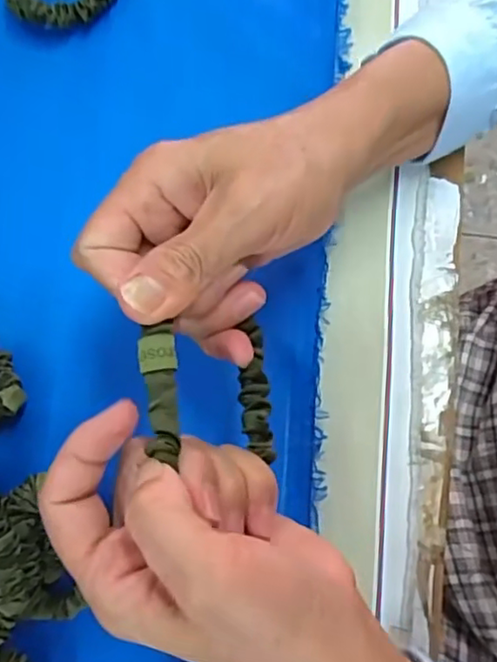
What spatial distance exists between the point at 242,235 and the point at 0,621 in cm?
19.6

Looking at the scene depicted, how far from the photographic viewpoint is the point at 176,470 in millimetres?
222

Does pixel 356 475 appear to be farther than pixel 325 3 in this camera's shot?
No

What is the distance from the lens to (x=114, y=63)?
0.382m

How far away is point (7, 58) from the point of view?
1.247ft

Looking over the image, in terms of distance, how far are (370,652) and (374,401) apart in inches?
5.30

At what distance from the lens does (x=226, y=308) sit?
0.260m

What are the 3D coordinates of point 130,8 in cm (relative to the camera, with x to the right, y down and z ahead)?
(-7.1, -19.3, 37.0)

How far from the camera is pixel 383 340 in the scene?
33.1 cm

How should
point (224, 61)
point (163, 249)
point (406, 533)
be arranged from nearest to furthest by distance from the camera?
point (163, 249), point (406, 533), point (224, 61)

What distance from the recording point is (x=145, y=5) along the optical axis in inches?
14.62

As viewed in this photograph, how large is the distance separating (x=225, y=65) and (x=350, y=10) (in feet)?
0.259

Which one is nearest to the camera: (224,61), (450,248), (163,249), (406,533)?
(163,249)

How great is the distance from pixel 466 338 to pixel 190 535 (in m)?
0.280

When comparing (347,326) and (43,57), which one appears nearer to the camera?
(347,326)

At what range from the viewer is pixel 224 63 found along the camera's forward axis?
0.385m

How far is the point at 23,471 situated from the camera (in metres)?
0.314

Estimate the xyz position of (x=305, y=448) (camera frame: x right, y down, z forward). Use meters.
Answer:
(0.028, 0.060, 0.318)

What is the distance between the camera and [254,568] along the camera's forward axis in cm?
19.7

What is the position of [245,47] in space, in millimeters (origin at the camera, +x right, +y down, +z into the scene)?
(-2, -174, 383)

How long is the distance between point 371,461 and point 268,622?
0.137m

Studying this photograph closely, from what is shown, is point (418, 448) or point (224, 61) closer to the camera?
point (418, 448)

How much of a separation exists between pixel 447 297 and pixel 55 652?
270mm
